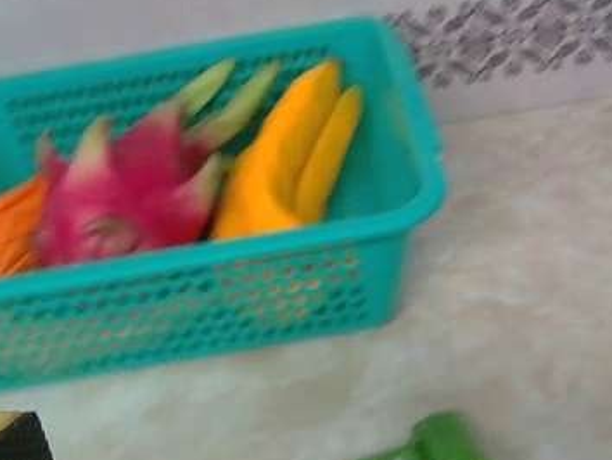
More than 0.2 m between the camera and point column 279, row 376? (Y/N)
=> Y
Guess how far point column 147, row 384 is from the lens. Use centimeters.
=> Approximately 40.7 cm
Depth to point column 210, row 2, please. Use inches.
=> Approximately 20.1 in
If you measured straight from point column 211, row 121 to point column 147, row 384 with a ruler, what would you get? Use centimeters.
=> Approximately 18.3 cm
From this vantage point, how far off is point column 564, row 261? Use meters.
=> Approximately 0.415 m
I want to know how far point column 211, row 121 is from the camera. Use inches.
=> Approximately 19.0 in
